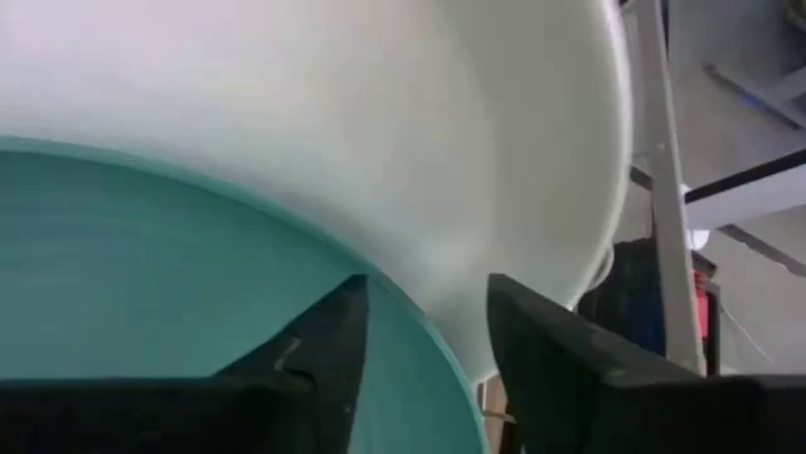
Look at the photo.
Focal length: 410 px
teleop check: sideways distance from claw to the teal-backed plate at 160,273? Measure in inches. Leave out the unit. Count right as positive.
-2.9
